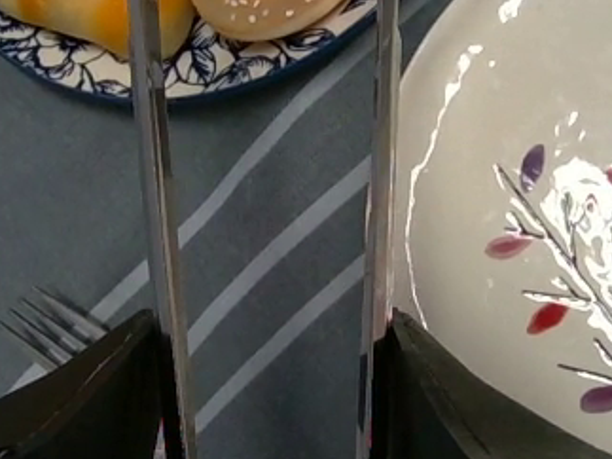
Q: Could you check if pixel [463, 277] is closer to the camera than 10 cm?
A: no
Q: Would you say pixel [573, 416] sits under 30 cm away from the camera?
A: yes
Q: In the actual world, pixel [23, 433] is how far from pixel [535, 300] (centimeters)? No need to be exact. Reply in plain English.
A: The Euclidean distance from pixel [23, 433] to pixel [535, 300] measures 16 cm.
Q: Identify whichever of pixel [611, 304] and pixel [127, 420] lies farther from the camera. Reply in plain English.
A: Ranking pixel [611, 304] and pixel [127, 420] by depth, the farther comes out as pixel [611, 304].
Q: Of pixel [23, 433] and pixel [535, 300], which lies nearer to the camera? Reply in plain English.
A: The nearer to the camera, of pixel [23, 433] and pixel [535, 300], is pixel [23, 433].
Q: Estimate how far from the lens pixel [137, 230] is. Answer in centimeters. No need to be exact. Reply in plain English.
A: The range from the camera to pixel [137, 230] is 25 cm.
